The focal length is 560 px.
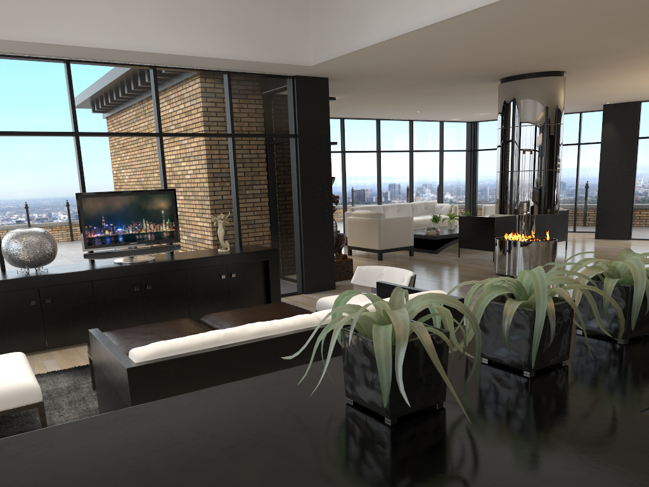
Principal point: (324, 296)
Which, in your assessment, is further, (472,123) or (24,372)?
(472,123)

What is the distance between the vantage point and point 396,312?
100 centimetres

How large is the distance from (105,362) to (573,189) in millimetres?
12827

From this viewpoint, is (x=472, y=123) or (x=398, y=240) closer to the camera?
(x=398, y=240)

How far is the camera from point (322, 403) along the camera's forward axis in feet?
3.63

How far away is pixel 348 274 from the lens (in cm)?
832

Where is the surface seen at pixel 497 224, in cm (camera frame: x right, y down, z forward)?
(288, -121, 934)

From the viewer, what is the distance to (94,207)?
5.45 m

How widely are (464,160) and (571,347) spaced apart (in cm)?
1367

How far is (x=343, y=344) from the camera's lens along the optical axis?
109 centimetres

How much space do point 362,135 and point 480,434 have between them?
39.7 feet

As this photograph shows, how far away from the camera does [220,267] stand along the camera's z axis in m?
6.04

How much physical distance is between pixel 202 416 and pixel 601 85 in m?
9.60

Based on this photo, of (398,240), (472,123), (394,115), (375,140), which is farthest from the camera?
(472,123)

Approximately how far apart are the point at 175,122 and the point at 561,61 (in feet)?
14.9

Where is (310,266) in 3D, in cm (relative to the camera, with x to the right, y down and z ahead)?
(-18, -40, 738)

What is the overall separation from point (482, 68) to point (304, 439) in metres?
6.96

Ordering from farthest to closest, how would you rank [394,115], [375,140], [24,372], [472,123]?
[472,123]
[375,140]
[394,115]
[24,372]

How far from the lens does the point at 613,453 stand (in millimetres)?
871

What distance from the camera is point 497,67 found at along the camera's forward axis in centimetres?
684

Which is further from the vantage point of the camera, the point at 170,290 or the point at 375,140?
the point at 375,140

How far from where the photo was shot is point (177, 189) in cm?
635

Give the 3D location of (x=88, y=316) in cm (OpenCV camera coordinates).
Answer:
(-227, 18, 537)
